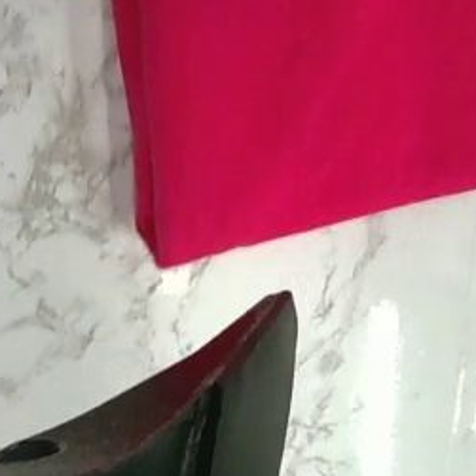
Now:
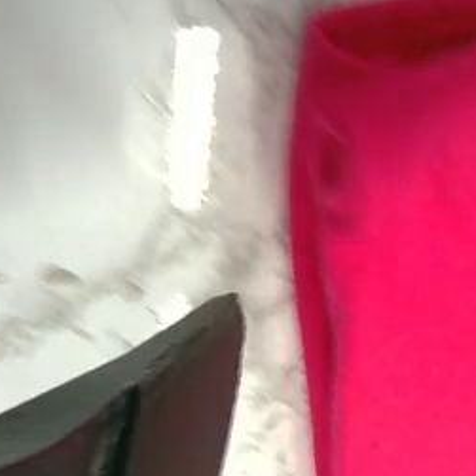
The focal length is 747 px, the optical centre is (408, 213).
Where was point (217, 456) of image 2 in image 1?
on the gripper
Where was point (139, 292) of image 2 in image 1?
out of view
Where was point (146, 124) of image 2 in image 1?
out of view
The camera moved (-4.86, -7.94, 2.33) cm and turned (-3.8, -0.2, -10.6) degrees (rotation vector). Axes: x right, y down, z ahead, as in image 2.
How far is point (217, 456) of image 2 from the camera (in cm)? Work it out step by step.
In image 1: it moves with the camera, so can't triangulate
Depth ≈ 12.7 cm
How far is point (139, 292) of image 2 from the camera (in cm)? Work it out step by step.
In image 1: out of view, so can't triangulate
Depth ≈ 19.3 cm
